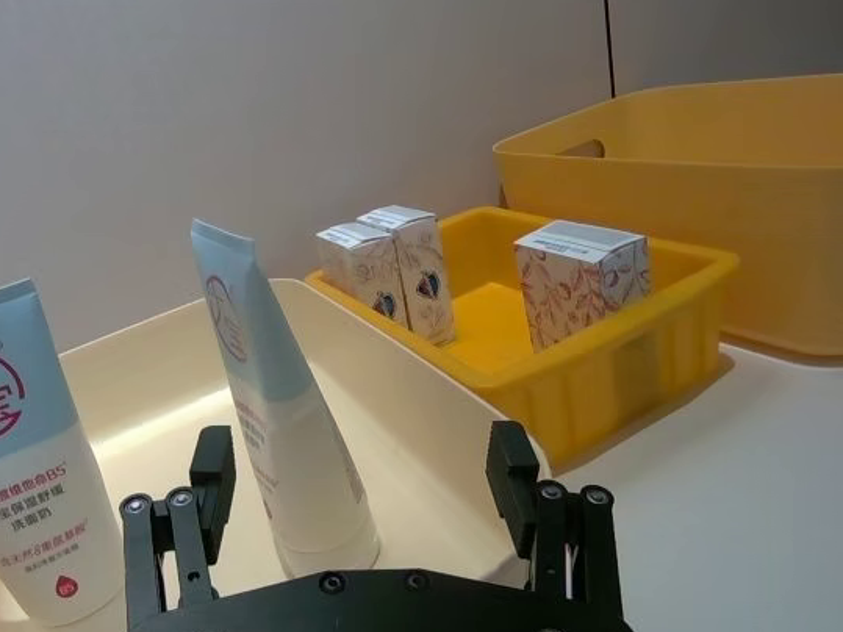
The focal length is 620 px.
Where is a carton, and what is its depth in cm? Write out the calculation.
Location: (584, 272)
Endpoints: (525, 296), (644, 237)
Size in pixels = sqrt((644 - 525)^2 + (296 - 237)^2) = 133 px
Actual size ≈ 7.3 cm
Depth = focal length * actual size / size in pixels = 620 * 7.3 / 133 = 34.0 cm
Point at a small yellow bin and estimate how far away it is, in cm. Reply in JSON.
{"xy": [573, 391], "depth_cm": 31.1}
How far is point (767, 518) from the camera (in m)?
0.269
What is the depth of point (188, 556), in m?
0.145
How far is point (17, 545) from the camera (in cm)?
26.2
